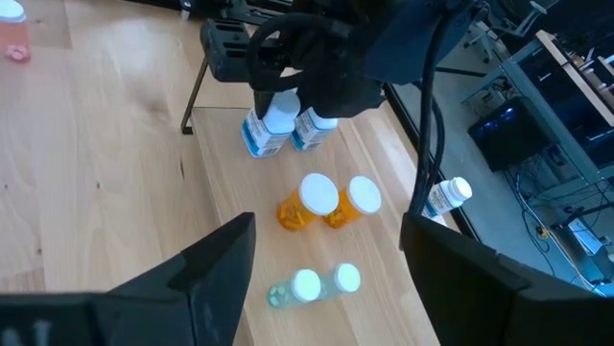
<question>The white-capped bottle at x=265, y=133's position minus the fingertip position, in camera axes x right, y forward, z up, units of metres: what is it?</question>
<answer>-0.056, 0.240, 0.062</answer>
